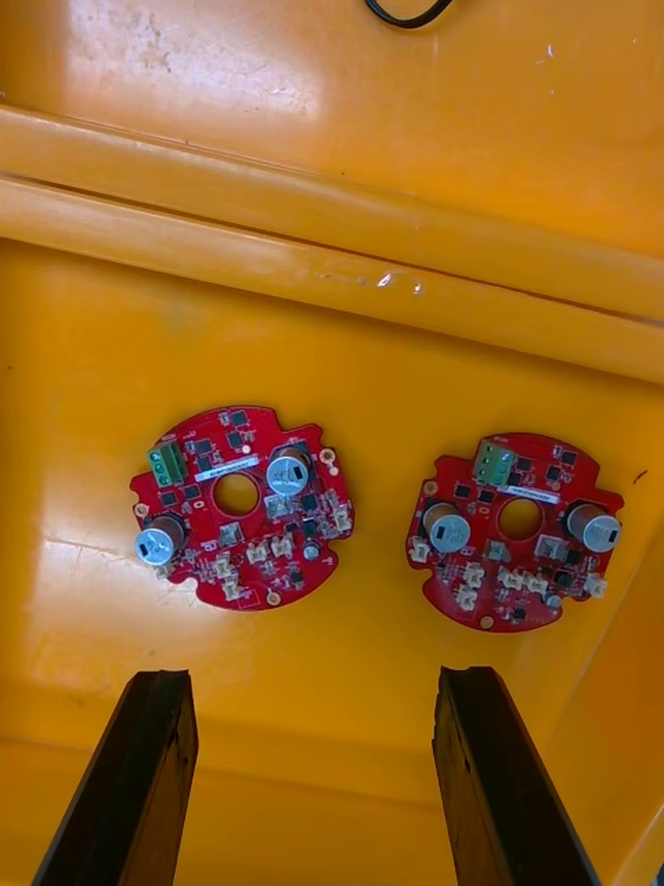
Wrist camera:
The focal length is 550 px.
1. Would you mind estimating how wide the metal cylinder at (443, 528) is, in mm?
Maybe 20 mm.
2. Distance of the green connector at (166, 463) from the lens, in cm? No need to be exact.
It's 22 cm away.
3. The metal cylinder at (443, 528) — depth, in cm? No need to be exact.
21 cm from the camera.
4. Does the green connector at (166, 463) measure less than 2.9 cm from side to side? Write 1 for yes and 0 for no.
1
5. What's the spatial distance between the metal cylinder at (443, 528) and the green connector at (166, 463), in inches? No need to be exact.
It's about 4 in.
